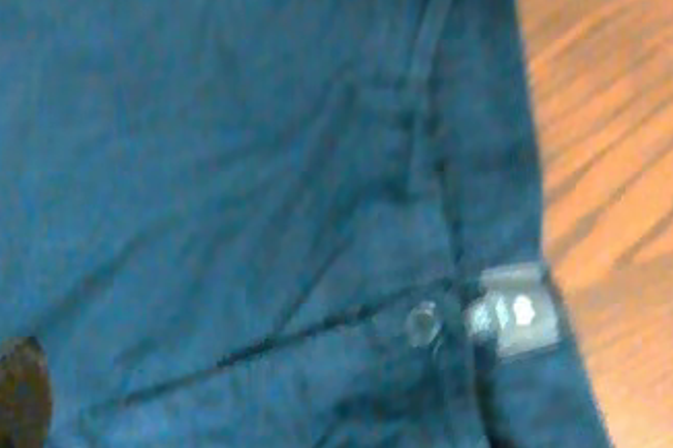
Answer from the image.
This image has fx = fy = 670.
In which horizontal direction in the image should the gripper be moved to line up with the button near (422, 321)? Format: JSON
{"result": "right"}
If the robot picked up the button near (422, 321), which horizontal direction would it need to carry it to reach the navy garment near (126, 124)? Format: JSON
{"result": "left"}
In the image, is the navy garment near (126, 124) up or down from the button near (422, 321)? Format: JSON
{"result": "up"}
